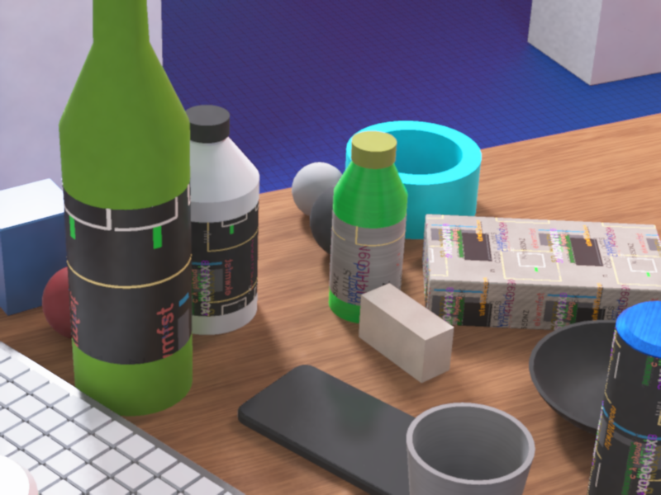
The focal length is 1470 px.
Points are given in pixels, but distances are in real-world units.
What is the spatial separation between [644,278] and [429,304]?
15.0 centimetres

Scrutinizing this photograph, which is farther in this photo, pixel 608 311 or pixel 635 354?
pixel 608 311

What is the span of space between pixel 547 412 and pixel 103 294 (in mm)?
293

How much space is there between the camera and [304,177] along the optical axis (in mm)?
1119

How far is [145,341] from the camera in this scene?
895 millimetres

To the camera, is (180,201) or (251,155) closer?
(180,201)

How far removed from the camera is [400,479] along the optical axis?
868 mm

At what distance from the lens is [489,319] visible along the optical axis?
1.018 m

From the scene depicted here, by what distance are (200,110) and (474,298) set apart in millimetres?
228

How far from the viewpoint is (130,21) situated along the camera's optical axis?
2.656 ft

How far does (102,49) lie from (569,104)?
2.006 metres

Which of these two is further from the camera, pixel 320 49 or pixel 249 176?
pixel 320 49

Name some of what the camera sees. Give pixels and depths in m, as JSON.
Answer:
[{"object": "block", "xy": [406, 332], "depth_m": 0.960}, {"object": "phone", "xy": [335, 428], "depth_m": 0.906}]

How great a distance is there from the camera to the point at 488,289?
1.005m

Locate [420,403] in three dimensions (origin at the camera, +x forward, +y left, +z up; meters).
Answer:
(0.946, -0.058, -0.100)

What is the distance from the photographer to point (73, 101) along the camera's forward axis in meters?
0.835

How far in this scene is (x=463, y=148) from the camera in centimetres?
114.8

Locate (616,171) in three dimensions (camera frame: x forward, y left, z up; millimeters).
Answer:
(1228, -239, 64)
